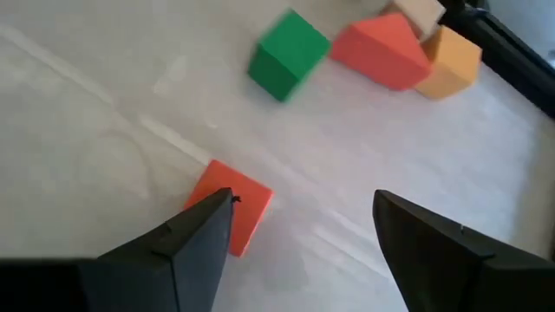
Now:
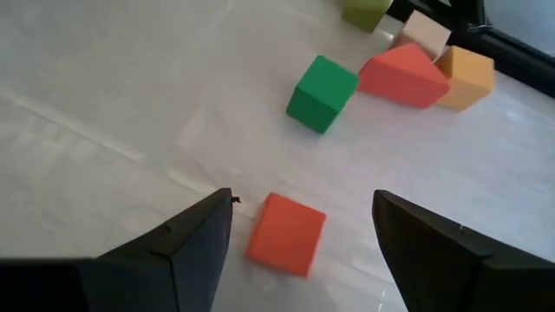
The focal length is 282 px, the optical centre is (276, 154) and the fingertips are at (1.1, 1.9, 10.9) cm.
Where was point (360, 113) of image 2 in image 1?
[328, 85]
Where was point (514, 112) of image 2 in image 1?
[491, 109]
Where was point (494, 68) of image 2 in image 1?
[481, 58]
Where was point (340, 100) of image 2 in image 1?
[305, 66]
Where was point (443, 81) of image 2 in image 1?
[425, 65]
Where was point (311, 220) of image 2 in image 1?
[256, 195]
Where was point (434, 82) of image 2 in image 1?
[414, 64]
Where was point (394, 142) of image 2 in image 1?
[359, 122]
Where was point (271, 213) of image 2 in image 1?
[211, 181]
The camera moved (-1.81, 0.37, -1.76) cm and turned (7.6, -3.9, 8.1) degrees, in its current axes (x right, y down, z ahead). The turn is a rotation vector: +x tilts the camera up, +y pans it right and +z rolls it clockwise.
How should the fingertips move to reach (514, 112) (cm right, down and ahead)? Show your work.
Same point in image 1: (491, 109)
Lens distortion: small
Without the rotation = (491, 109) rotated by (-7.6, 3.9, -8.1) degrees = (512, 113)
Shift in x = 512 − 514 = -2 px, too small to triangulate
Estimated depth ≈ 23.2 cm
Right of the camera ≈ 19.9 cm
Down from the camera ≈ -3.5 cm
From the fingertips = (right, down, depth) − fingertips = (19.9, -3.5, 23.2) − (1.1, 1.9, 10.9) = (18.8, -5.4, 12.3) cm
If I closed now, would that point be between the fingertips? no
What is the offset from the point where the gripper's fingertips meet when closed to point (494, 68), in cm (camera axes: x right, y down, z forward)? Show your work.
Same point in image 1: (481, 58)
Lens distortion: small
Without the rotation = (481, 58) rotated by (-7.6, 3.9, -8.1) degrees = (489, 65)
Shift in x = 489 − 494 = -5 px, too small to triangulate
Estimated depth ≈ 24.0 cm
Right of the camera ≈ 18.8 cm
Down from the camera ≈ -7.5 cm
From the fingertips = (right, down, depth) − fingertips = (18.8, -7.5, 24.0) − (1.1, 1.9, 10.9) = (17.7, -9.4, 13.1) cm
If I closed now, would that point be between the fingertips? no
